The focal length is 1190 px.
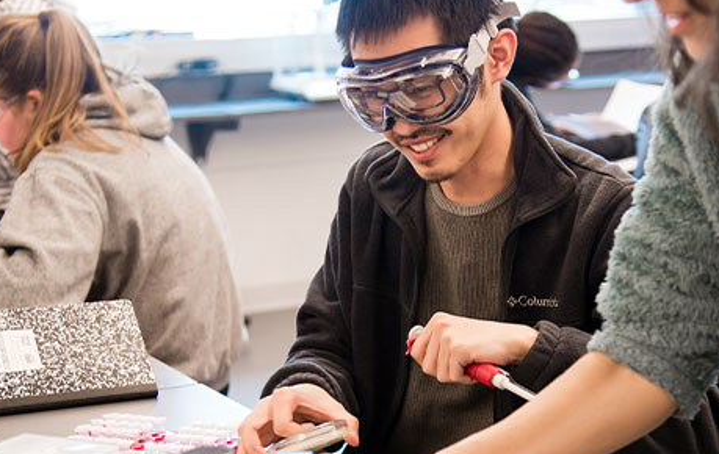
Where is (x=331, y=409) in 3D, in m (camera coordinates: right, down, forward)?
(-0.04, 0.27, 1.74)

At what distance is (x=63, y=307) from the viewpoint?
206 cm

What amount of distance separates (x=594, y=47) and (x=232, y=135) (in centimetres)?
199

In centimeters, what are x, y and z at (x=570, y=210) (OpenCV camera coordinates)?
(32, -2, 179)

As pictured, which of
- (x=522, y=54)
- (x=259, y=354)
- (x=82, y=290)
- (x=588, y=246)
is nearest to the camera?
(x=588, y=246)

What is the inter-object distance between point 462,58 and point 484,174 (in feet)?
0.68

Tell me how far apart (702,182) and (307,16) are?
4.52 m

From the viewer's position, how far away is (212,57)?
533 cm

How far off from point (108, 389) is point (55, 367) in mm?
94

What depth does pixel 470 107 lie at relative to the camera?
1.83 m

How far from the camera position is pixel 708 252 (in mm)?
1190

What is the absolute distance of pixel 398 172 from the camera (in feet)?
6.47

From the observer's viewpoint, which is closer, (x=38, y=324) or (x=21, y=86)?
(x=38, y=324)

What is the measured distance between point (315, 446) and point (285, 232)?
404 cm

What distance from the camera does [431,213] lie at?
6.37 ft

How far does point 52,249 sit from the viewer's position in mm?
2393

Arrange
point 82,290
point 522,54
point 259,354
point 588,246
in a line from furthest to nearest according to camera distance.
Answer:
point 259,354 > point 522,54 > point 82,290 > point 588,246

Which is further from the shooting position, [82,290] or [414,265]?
[82,290]

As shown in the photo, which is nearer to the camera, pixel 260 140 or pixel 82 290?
pixel 82 290

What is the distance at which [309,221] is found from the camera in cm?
567

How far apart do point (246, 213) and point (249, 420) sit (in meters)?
3.88

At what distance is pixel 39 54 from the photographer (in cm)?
264

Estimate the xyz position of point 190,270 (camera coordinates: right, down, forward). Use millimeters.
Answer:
(-369, 94, 2628)
